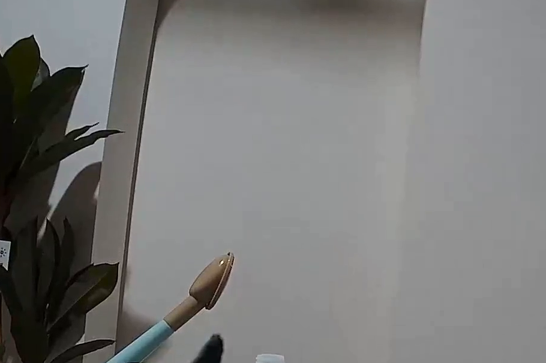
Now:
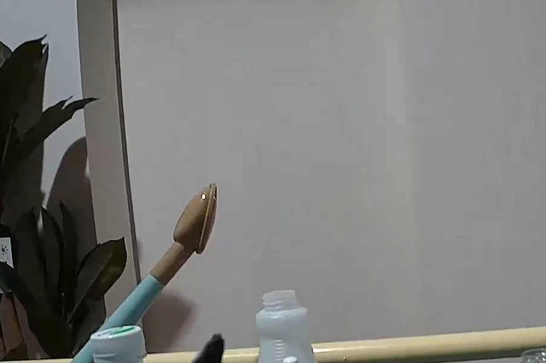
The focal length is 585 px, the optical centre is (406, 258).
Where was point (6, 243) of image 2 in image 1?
[6, 246]
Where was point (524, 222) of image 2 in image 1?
[493, 316]
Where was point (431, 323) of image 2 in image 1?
out of view
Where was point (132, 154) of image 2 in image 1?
[140, 185]
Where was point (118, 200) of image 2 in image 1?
[118, 227]
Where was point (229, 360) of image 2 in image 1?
out of view
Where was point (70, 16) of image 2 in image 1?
[111, 51]
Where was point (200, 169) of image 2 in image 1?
[200, 212]
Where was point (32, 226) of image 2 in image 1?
[33, 234]
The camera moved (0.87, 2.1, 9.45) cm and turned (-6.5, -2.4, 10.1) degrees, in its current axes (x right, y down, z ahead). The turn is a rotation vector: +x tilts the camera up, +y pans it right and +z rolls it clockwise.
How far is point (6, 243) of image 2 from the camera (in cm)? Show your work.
Match in image 1: (6, 246)
Lens distortion: too large to triangulate
Depth ~ 125.0 cm
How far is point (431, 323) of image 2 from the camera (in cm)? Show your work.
Match in image 1: out of view, so can't triangulate
Depth ~ 141.1 cm
